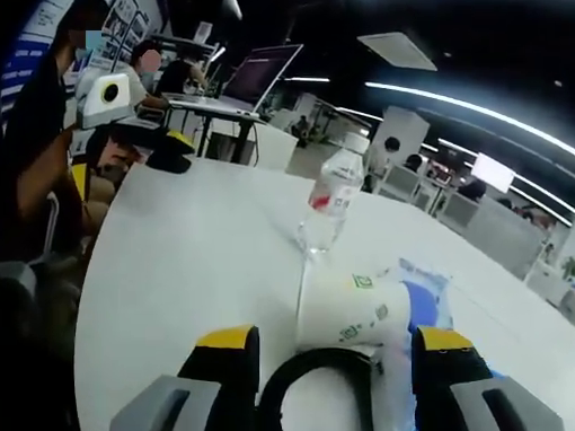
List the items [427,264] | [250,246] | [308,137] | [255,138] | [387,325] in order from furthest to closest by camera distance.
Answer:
[308,137], [255,138], [427,264], [250,246], [387,325]

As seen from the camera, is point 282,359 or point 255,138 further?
point 255,138

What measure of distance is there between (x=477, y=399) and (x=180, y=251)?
0.926ft

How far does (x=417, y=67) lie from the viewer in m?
3.036

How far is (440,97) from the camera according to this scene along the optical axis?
3382 mm

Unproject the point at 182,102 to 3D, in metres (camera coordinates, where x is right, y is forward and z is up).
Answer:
(-0.265, 0.492, 0.270)

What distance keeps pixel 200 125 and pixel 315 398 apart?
1.912 meters

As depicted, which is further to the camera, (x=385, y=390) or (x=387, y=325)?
(x=387, y=325)

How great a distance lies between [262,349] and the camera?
6.92 inches

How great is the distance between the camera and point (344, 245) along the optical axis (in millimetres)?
408

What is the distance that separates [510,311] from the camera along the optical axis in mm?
337

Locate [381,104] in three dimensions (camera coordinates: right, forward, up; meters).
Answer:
(2.033, 4.693, 2.561)

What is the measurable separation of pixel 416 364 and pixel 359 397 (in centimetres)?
11.5

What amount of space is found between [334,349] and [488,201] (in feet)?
4.889

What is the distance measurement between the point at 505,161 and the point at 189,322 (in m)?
5.801

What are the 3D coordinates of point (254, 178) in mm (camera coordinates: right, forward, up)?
(-83, 579, 89)

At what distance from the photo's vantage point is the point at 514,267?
812 mm

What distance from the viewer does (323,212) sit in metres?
0.316

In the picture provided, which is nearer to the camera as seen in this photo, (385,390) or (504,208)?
(385,390)

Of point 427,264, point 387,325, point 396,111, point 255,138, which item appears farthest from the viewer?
point 396,111

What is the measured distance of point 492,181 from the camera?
8.489 feet

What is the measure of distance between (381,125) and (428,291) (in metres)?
5.278

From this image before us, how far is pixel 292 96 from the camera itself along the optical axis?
5.467m
